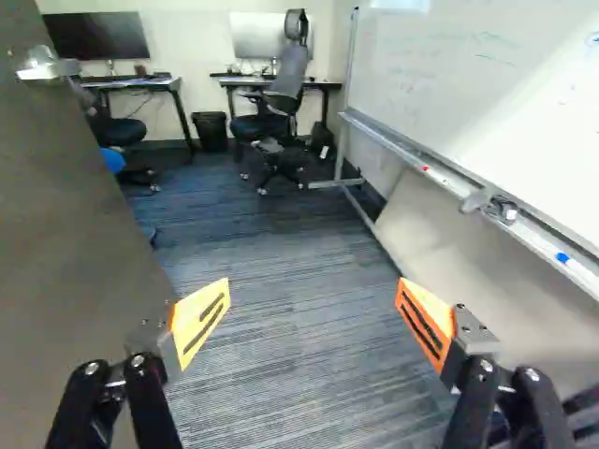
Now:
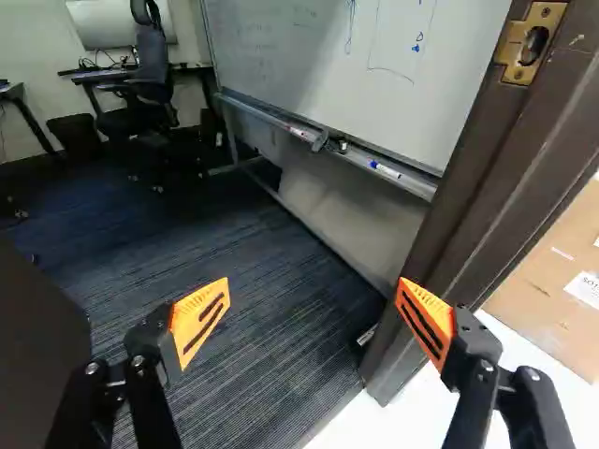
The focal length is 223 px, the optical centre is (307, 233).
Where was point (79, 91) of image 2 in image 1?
[222, 92]
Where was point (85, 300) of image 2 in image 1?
[180, 285]
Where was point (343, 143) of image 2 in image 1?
[510, 210]
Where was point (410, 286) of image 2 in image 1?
moved
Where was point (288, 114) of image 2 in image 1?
[428, 152]
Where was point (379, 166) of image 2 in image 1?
[572, 262]
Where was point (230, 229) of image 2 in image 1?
[318, 252]
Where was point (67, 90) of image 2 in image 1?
[213, 90]
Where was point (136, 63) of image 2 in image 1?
[272, 73]
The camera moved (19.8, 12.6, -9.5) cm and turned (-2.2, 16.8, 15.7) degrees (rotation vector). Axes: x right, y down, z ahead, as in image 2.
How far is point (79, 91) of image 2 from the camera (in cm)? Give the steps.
Match in image 1: (222, 92)
Lens distortion: too large to triangulate
Depth by eye ~ 213.2 cm
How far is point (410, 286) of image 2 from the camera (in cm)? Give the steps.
Match in image 1: it moved, so can't triangulate
Depth by eye ~ 16.2 cm
